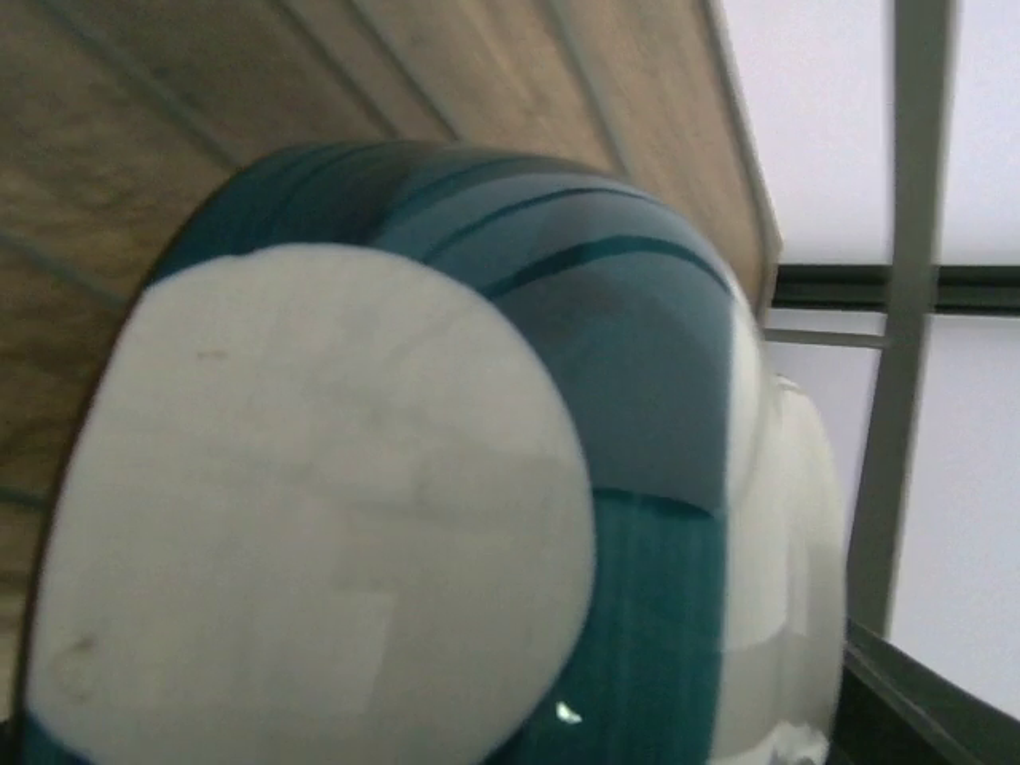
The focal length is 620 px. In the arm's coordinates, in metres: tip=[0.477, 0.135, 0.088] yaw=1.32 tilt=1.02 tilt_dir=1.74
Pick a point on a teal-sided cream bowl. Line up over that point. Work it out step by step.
Teal-sided cream bowl: pixel (638, 399)
Spot straight below the gripper: (251, 524)
Gap right in the image ≈ -0.014 m (measured parallel to the ground, though from here the point appears right of the landing spot)
Gap up in the image ≈ 0.035 m
Image right, in the arm's axes = (cos(yaw), sin(yaw)) = (cos(1.32), sin(1.32)) = (0.248, 0.969)
Image up, in the arm's axes = (-sin(yaw), cos(yaw)) = (-0.969, 0.248)
Move = gap right × image right + gap up × image up = -0.014 × (0.248, 0.969) + 0.035 × (-0.969, 0.248) = (-0.037, -0.005) m
New position = tip + move = (0.477, 0.135) + (-0.037, -0.005) = (0.440, 0.130) m
Distance to move = √((-0.037)² + (-0.005)²) = 0.037 m
Lined up before moving (within 0.02 m)? 0.037 ≥ 0.02, so no
